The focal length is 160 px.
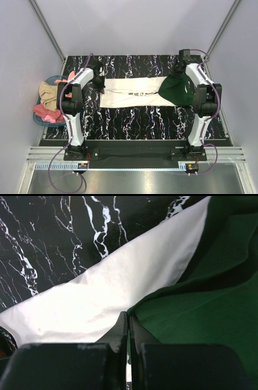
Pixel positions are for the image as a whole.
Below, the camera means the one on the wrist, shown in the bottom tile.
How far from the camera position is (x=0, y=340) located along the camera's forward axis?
0.543 meters

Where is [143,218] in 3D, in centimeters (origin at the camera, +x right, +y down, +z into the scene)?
(1.7, -9.9, 20.4)

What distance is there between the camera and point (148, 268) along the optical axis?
22.5 cm

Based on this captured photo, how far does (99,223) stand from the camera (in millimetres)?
231

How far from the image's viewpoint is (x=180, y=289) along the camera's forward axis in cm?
18.5

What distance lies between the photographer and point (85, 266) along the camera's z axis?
0.895ft

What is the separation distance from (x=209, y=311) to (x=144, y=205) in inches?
6.14

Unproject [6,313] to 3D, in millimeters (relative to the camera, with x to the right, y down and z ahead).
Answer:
(-352, 54, 441)

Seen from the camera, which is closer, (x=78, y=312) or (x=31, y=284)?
(x=78, y=312)

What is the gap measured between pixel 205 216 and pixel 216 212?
0.011m

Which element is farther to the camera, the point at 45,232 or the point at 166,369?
the point at 45,232

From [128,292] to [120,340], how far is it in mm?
175

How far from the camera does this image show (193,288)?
0.602 feet

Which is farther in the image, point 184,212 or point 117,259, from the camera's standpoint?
point 117,259

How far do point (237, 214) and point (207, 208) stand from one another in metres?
0.030

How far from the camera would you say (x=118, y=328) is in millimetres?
101

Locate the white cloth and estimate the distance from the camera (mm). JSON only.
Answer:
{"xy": [121, 289], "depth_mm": 258}

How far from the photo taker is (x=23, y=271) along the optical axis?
1.139 feet
